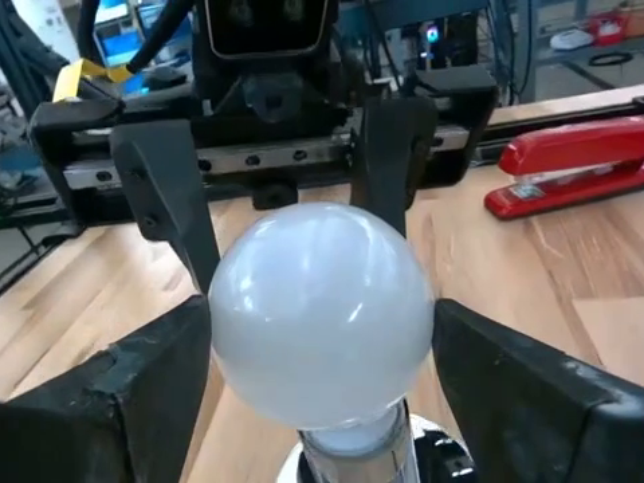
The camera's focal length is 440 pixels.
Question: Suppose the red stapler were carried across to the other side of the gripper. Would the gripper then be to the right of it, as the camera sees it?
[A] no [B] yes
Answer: [B]

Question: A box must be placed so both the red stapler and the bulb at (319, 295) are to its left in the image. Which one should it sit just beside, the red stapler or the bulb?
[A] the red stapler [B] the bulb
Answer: [A]

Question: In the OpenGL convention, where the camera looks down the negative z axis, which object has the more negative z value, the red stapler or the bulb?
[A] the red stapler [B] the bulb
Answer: [A]

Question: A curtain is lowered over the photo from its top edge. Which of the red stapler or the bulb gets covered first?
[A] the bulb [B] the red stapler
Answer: [B]

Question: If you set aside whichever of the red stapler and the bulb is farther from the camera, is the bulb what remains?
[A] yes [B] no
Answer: [A]

